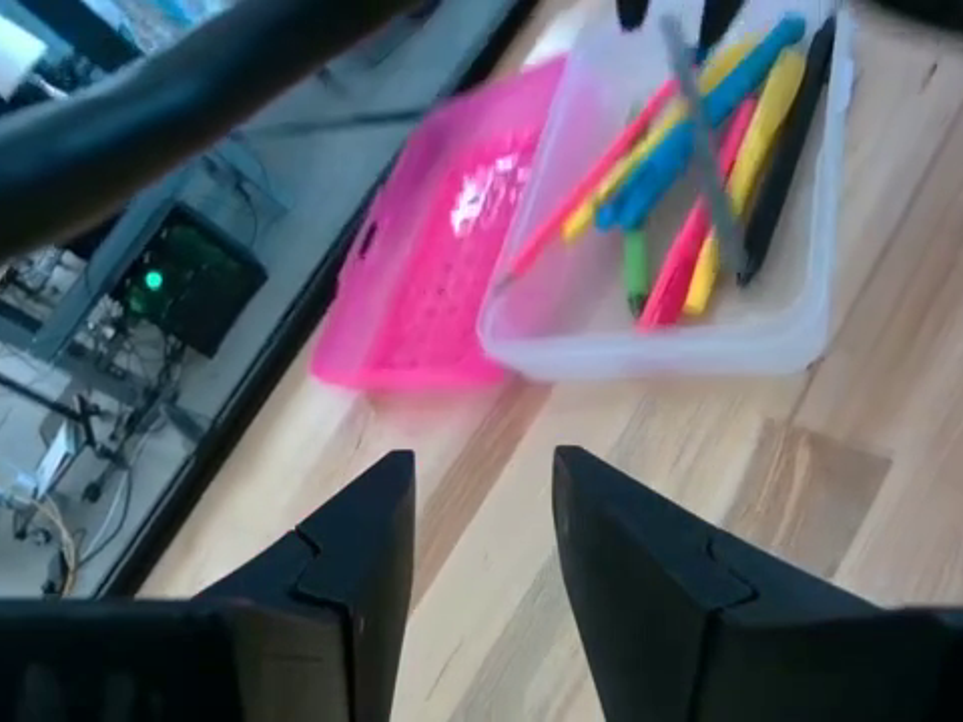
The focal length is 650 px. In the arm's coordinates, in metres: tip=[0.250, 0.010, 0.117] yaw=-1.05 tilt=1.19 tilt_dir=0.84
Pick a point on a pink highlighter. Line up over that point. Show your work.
Pink highlighter: at (661, 311)
Going straight down, the gripper lands at: (742, 673)
Error right in the image ≈ 0.014 m (measured in the arm's xy plane; from this camera angle, the point appears left of the landing spot)
Error up in the image ≈ 0.129 m
Image right, in the arm's axes = (cos(yaw), sin(yaw)) = (cos(-1.05), sin(-1.05)) = (0.498, -0.867)
Image up, in the arm's axes = (-sin(yaw), cos(yaw)) = (0.867, 0.498)
Move = error right × image right + error up × image up = 0.014 × (0.498, -0.867) + 0.129 × (0.867, 0.498) = (0.119, 0.052) m
Goal = tip + move = (0.250, 0.010) + (0.119, 0.052) = (0.369, 0.062) m
Distance to move = √(0.119² + 0.052²) = 0.130 m
Lined up before the move (within 0.02 m)? 0.130 ≥ 0.02, so no
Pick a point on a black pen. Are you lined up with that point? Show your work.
Black pen: at (773, 189)
Going straight down, the gripper lands at: (742, 673)
Error right in the image ≈ 0.070 m
Error up in the image ≈ 0.166 m
Image right, in the arm's axes = (cos(yaw), sin(yaw)) = (cos(-1.05), sin(-1.05)) = (0.498, -0.867)
Image up, in the arm's axes = (-sin(yaw), cos(yaw)) = (0.867, 0.498)
Move = error right × image right + error up × image up = 0.070 × (0.498, -0.867) + 0.166 × (0.867, 0.498) = (0.179, 0.022) m
Goal = tip + move = (0.250, 0.010) + (0.179, 0.022) = (0.429, 0.032) m
Distance to move = √(0.179² + 0.022²) = 0.180 m
Lined up (within 0.02 m)? 0.180 ≥ 0.02, so no
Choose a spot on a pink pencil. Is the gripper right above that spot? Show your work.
Pink pencil: at (667, 93)
Going straight down, the gripper lands at: (742, 673)
Error right in the image ≈ 0.052 m (measured in the arm's xy plane; from this camera angle, the point appears left of the landing spot)
Error up in the image ≈ 0.256 m
Image right, in the arm's axes = (cos(yaw), sin(yaw)) = (cos(-1.05), sin(-1.05)) = (0.498, -0.867)
Image up, in the arm's axes = (-sin(yaw), cos(yaw)) = (0.867, 0.498)
Move = error right × image right + error up × image up = 0.052 × (0.498, -0.867) + 0.256 × (0.867, 0.498) = (0.248, 0.082) m
Goal = tip + move = (0.250, 0.010) + (0.248, 0.082) = (0.498, 0.092) m
Distance to move = √(0.248² + 0.082²) = 0.261 m
Lined up (within 0.02 m)? 0.261 ≥ 0.02, so no
